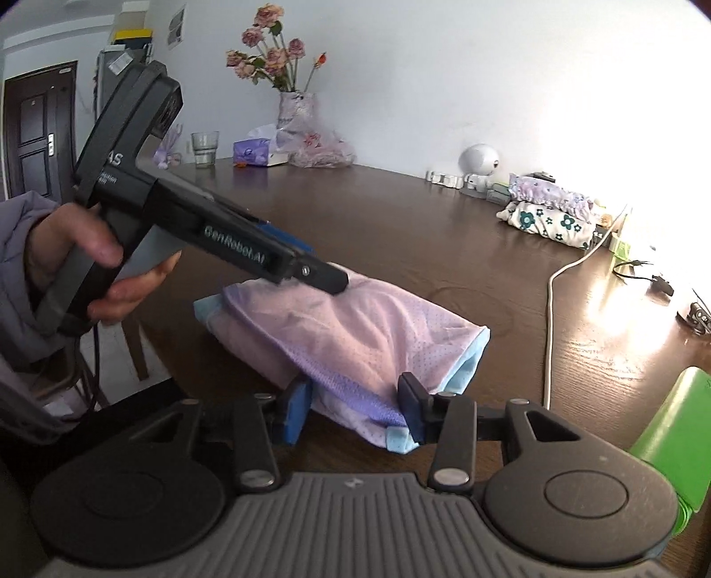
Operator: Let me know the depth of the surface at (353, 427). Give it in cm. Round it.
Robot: 14 cm
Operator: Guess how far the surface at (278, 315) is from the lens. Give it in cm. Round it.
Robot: 18 cm
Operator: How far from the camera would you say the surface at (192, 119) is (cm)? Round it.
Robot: 168 cm
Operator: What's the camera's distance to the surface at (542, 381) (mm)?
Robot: 200 mm
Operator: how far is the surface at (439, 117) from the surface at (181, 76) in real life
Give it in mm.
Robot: 1978 mm
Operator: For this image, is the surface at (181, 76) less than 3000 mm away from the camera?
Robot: yes
